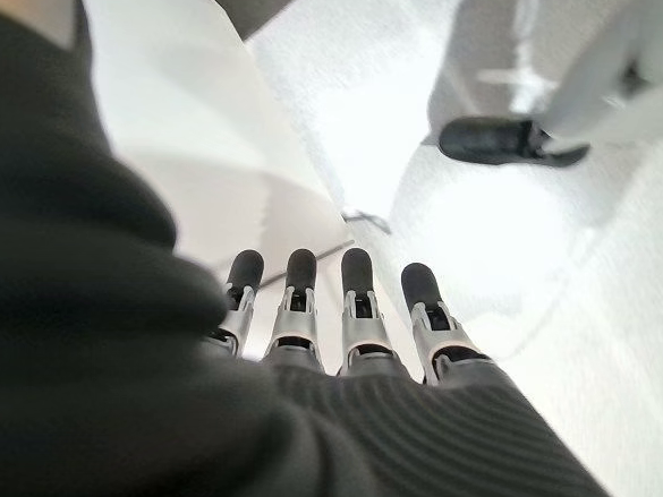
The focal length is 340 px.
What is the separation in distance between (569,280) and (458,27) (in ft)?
1.262

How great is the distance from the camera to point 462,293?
20.55 inches

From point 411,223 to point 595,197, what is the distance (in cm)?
23.2

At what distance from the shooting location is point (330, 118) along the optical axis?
1.786ft

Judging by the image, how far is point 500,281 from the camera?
0.510 metres

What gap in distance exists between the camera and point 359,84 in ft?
1.748

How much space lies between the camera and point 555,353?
50.1 centimetres

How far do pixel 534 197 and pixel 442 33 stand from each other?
0.875 feet

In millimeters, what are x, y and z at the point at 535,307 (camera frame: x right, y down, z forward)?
(286, 84, 504)

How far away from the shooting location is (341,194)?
0.548 meters

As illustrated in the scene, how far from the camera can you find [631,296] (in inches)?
18.90

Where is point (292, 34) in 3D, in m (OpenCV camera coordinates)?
(-0.063, -0.344, 0.548)

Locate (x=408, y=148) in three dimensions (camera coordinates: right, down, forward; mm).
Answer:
(114, -149, 524)

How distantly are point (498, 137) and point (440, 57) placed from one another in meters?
0.154

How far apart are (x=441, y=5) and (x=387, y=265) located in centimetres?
38.2

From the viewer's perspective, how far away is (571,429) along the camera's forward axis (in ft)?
1.666

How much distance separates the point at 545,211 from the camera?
0.494 metres

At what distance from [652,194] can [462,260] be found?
23.9cm
